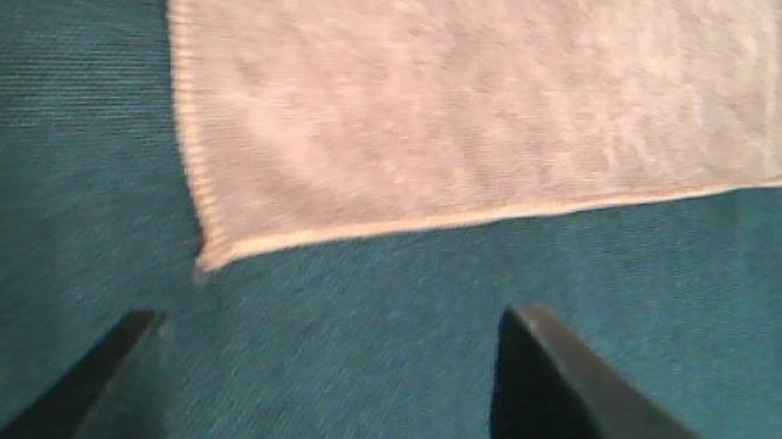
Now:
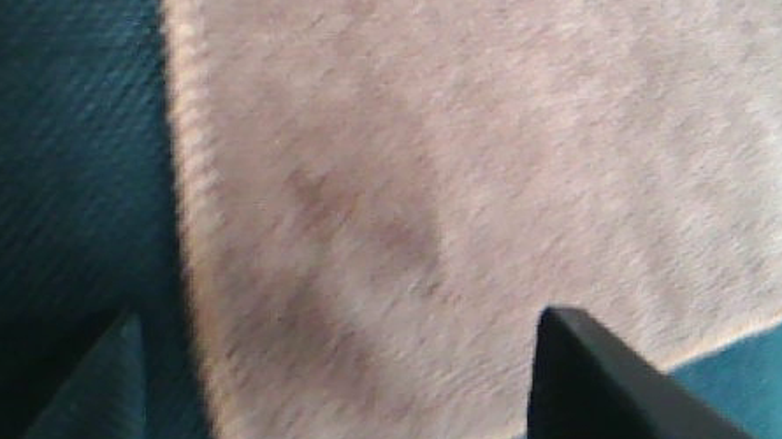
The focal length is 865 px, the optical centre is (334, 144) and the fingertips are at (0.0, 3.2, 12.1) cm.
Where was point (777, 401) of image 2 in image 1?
[574, 270]
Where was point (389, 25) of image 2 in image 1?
out of view
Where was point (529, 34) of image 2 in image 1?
[375, 6]
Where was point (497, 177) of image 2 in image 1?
[357, 82]
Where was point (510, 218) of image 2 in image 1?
[366, 107]
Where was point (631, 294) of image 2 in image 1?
[450, 167]
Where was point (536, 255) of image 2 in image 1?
[384, 131]
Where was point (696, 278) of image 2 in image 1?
[499, 167]
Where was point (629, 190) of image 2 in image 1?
[447, 106]
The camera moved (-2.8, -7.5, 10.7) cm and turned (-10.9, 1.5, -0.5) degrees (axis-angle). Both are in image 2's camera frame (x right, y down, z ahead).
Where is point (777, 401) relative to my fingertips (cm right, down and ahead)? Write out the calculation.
Same point in image 1: (574, 270)
Lens distortion: small
Without the rotation = (574, 270) rotated by (10.9, -1.5, 0.5) degrees = (547, 106)
Shift in y = 106 − 401 = -295 px
Pixels from centre = 106 − 144 = -38 px
Depth = (focal length × move down − pixels from centre × move ahead) ÷ shift = (865 × (-7.5) − (-38) × 10.7) ÷ (-295) = (-6487.5 − (-406.6)) ÷ (-295) = -6080.9 ÷ (-295) = 20.6 cm
Right of the camera ≈ 10.4 cm
Down from the camera ≈ 6.0 cm
Offset = (right, down, depth) − fingertips = (10.4, 6.0, 20.6) − (0.0, 3.2, 12.1) = (10.4, 2.8, 8.5) cm
Is that point where the fingertips would close? no
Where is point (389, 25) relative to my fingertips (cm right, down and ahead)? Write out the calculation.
Same point in image 1: out of view, so can't triangulate
Depth ≈ 13.7 cm
Right of the camera = (x − centre x) × depth ÷ focal length = (389 − 334) × 13.7 ÷ 865 = 0.9 cm
Down from the camera = (y − centre y) × depth ÷ focal length = (25 − 144) × 13.7 ÷ 865 = -1.9 cm
Offset = (right, down, depth) − fingertips = (0.9, -1.9, 13.7) − (0.0, 3.2, 12.1) = (0.9, -5.1, 1.6) cm
Is that point where the fingertips would close? no
